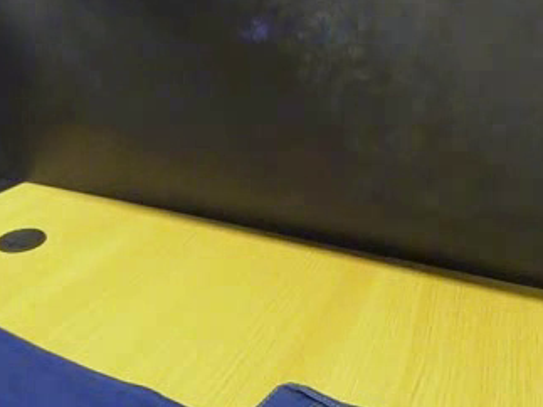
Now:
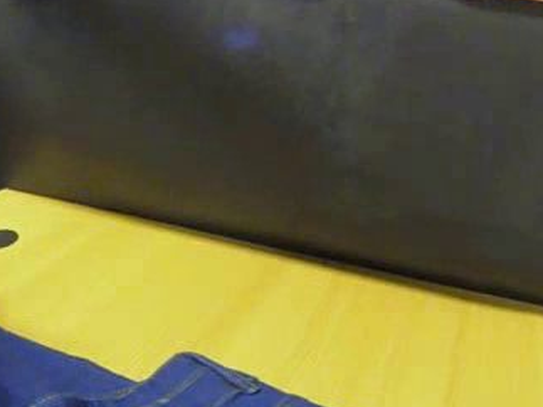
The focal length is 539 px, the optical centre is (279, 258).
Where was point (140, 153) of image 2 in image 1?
[194, 138]
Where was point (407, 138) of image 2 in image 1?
[521, 123]
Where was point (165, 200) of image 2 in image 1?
[223, 194]
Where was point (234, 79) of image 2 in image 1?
[316, 50]
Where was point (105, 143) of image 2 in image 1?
[151, 126]
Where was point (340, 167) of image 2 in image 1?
[440, 155]
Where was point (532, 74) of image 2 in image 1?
out of view
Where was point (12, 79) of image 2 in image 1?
[39, 53]
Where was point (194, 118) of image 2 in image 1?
[264, 96]
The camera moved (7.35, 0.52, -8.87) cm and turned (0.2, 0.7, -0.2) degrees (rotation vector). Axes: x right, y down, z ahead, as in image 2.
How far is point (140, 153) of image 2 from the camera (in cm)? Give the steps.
Match in image 1: (194, 138)
Lens distortion: too large to triangulate
Depth ≈ 61.5 cm
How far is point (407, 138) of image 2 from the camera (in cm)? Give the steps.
Match in image 1: (521, 123)
Lens distortion: too large to triangulate
Depth ≈ 49.9 cm
